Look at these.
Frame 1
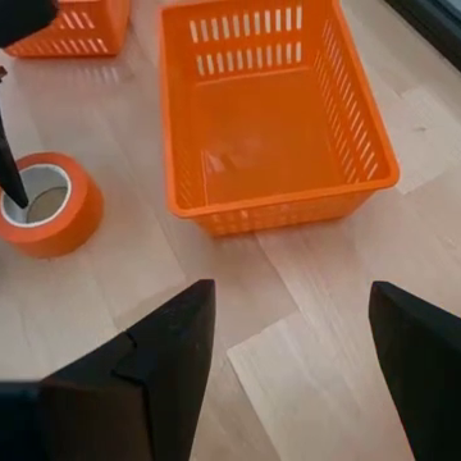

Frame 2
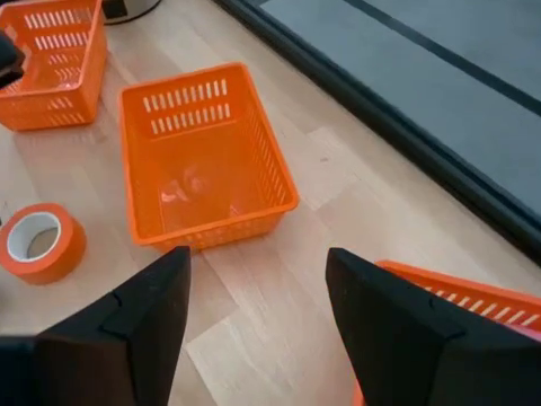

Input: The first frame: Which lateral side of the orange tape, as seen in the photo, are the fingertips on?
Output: right
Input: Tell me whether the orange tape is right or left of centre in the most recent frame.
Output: left
